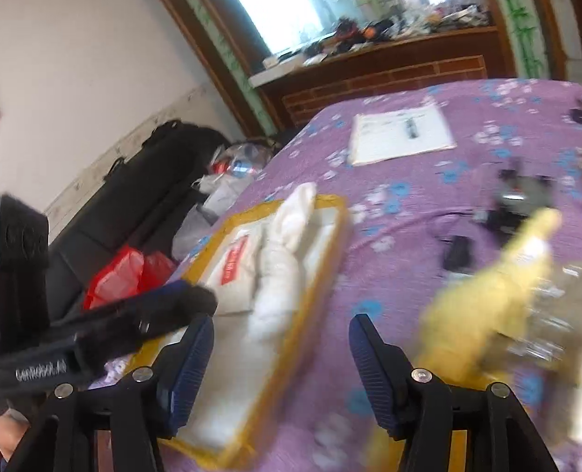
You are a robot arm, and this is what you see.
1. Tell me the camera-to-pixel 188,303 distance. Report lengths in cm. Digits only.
13.1
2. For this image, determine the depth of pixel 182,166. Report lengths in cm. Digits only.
131.5
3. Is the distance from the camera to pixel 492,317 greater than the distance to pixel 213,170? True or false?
false
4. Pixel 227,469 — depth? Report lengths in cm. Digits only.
14.3
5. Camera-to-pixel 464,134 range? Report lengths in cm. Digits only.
37.9
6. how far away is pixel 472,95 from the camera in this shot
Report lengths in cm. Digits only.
45.1
